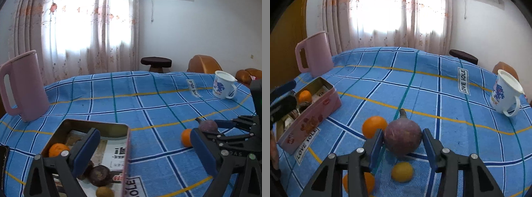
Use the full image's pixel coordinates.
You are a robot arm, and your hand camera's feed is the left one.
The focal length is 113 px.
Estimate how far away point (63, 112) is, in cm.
28.6
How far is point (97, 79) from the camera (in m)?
0.388
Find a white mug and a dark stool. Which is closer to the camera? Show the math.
White mug: pixel (222, 86), depth ≈ 37.0 cm
Dark stool: pixel (156, 63), depth ≈ 199.8 cm
Compare the depths: 37.0 < 199.8
Closer to the camera: white mug
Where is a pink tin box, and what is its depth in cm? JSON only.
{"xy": [126, 148], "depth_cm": 15.3}
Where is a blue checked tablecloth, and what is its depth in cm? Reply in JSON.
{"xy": [147, 97], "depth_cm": 38.5}
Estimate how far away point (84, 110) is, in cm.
30.7
